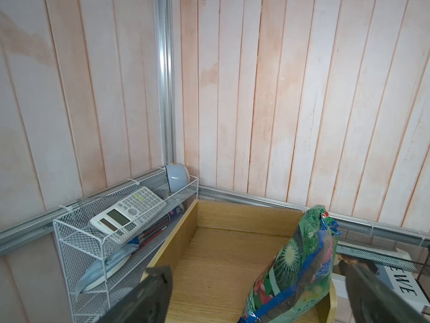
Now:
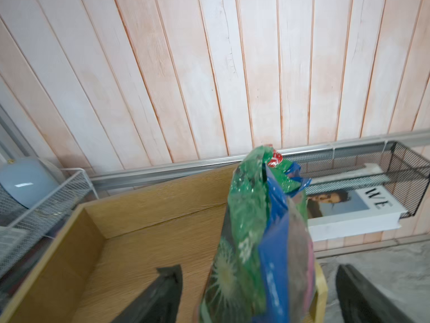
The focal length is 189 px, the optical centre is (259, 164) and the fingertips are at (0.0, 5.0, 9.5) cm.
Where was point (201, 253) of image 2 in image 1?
[254, 259]
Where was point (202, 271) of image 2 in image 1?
[253, 270]
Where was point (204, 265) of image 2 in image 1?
[255, 268]
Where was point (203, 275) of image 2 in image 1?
[253, 273]
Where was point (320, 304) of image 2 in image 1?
[330, 317]
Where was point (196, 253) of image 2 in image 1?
[251, 258]
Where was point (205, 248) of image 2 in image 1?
[257, 258]
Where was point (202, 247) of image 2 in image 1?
[255, 256]
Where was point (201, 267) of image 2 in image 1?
[252, 268]
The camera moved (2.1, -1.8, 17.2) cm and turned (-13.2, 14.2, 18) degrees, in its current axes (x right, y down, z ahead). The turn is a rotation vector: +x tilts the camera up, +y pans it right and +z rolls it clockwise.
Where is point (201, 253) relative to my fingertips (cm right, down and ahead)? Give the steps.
In image 1: (254, 259)
Lens distortion: small
Corrected for the turn = (254, 259) rotated by (13.2, -14.2, -18) degrees = (231, 215)
Parallax in y = 215 − 253 = -38 px
Pixels from centre = 215 − 164 = 51 px
Depth = (focal length × move down − pixels from centre × move ahead) ÷ parallax = (189 × (-1.8) − 51 × 17.2) ÷ (-38) = (-340.2 − 877.2) ÷ (-38) = -1217.4 ÷ (-38) = 32.0 cm
Right of the camera ≈ -9.8 cm
Down from the camera ≈ 14.0 cm
Offset = (right, down, depth) − fingertips = (-9.8, 14.0, 32.0) − (0.0, 5.0, 9.5) = (-9.8, 9.0, 22.5) cm
Between the fingers? no
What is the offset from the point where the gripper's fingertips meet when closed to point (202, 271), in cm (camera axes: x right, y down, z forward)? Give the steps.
In image 1: (253, 270)
Lens distortion: small
Corrected for the turn = (253, 270) rotated by (13.2, -14.2, -18) degrees = (233, 224)
Parallax in y = 224 − 271 = -47 px
Pixels from centre = 224 − 164 = 60 px
Depth = (focal length × move down − pixels from centre × move ahead) ÷ parallax = (189 × (-1.8) − 60 × 17.2) ÷ (-47) = (-340.2 − 1032) ÷ (-47) = -1372.2 ÷ (-47) = 29.2 cm
Right of the camera ≈ -8.7 cm
Down from the camera ≈ 15.4 cm
Offset = (right, down, depth) − fingertips = (-8.7, 15.4, 29.2) − (0.0, 5.0, 9.5) = (-8.7, 10.4, 19.7) cm
Between the fingers? no
